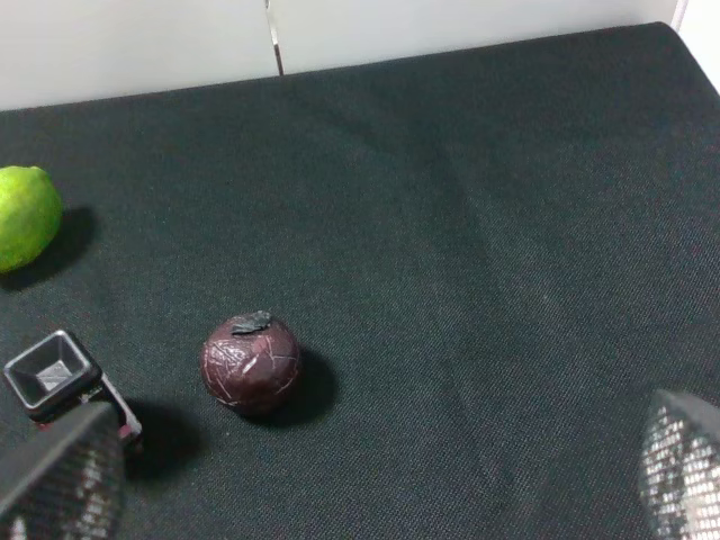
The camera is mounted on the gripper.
Depth estimate for pixel (144,273), please. I need it in m. Answer in JSON.
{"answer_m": 0.499}
What's the depth to pixel (299,83)? I need it in m. Answer in JSON.
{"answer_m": 0.644}
So which is further, pixel (663,227) or pixel (594,352)? Answer in JSON.
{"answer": "pixel (663,227)"}
Estimate the true distance between pixel (144,273) and pixel (495,237). I need it in m. Answer in JSON.
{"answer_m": 0.256}
